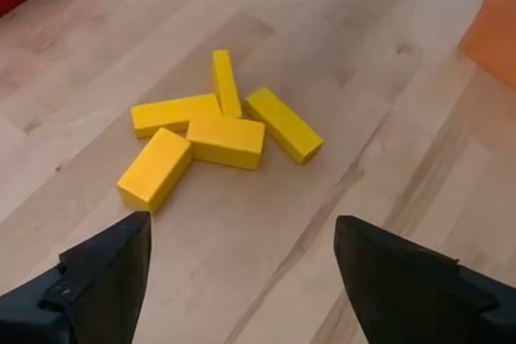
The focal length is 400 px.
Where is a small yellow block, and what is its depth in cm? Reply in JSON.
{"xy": [225, 138], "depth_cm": 31.3}
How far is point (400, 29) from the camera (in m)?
0.423
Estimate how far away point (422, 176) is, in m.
0.338
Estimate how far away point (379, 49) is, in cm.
40.7
